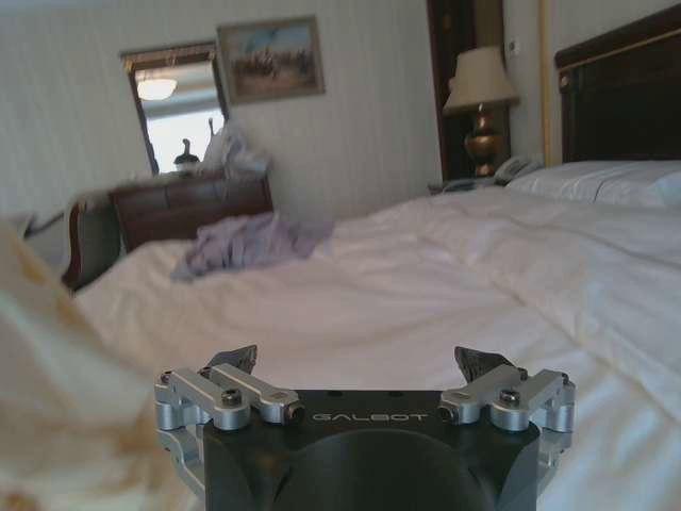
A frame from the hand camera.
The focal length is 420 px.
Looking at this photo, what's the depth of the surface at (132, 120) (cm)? 336.6
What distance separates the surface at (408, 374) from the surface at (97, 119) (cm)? 365.9
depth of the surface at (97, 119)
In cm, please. 332.8
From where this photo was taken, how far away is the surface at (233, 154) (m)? 3.098
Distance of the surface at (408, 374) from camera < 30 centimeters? No.
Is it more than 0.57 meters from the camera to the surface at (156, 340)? Yes.
